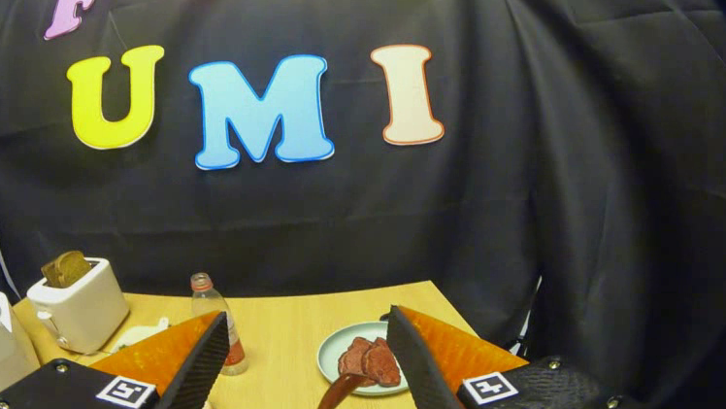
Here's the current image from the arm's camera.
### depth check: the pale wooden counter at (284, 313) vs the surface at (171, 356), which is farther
the pale wooden counter at (284, 313)

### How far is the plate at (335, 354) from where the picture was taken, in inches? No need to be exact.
roughly 19 in

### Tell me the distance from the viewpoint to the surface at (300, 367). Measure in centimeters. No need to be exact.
roughly 46 cm

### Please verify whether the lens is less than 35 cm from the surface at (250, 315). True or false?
false

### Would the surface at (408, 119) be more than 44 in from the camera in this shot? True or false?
false

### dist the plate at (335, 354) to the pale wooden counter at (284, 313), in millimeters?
roughly 189 mm

